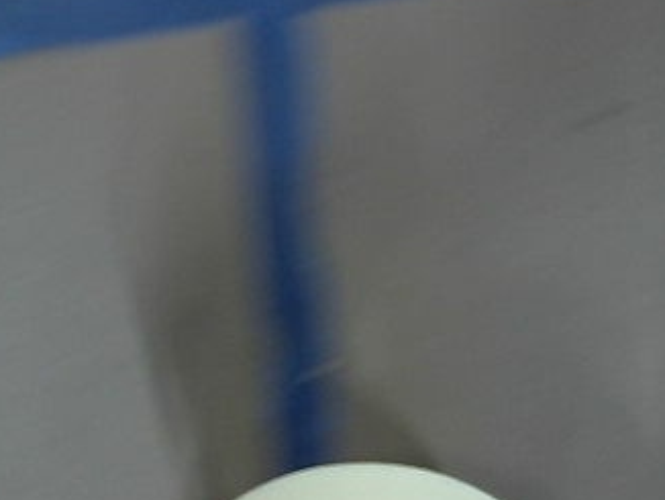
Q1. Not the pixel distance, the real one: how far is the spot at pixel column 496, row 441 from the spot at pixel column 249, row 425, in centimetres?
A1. 4.4

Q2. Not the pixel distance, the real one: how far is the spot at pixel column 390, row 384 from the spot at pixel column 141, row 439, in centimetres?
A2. 4.5

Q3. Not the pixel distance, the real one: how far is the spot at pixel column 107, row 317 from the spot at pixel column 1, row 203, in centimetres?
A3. 2.6

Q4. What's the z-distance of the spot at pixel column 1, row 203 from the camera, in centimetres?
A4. 15.0

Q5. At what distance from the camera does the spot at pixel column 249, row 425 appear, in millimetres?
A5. 169

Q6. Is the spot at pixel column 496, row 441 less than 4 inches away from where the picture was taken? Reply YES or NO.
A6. NO

